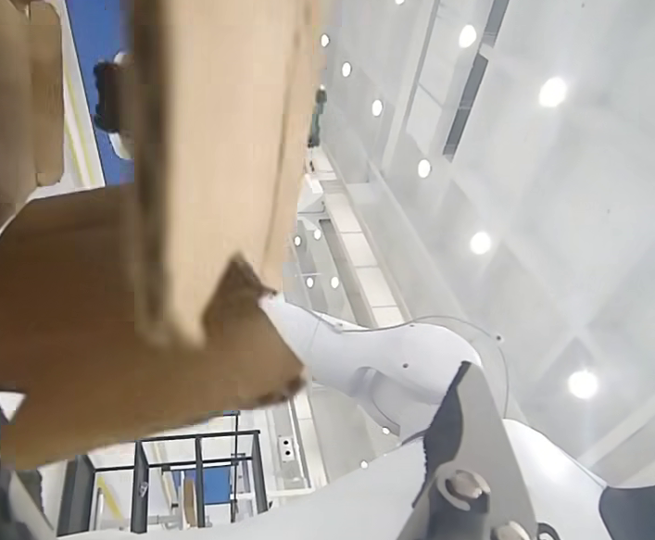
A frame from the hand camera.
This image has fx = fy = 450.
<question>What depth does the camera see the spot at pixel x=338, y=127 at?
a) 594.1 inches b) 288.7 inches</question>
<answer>b</answer>
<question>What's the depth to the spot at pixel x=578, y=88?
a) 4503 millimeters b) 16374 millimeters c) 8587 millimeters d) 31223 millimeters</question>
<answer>a</answer>
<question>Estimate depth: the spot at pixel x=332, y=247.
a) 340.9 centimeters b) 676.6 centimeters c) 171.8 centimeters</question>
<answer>b</answer>
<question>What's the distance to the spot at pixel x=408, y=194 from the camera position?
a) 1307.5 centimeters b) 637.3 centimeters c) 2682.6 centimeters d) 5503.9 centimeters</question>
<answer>b</answer>
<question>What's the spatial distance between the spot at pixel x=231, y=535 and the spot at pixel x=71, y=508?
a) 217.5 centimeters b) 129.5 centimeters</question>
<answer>a</answer>
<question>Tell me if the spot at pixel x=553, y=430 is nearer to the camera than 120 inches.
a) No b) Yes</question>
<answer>a</answer>
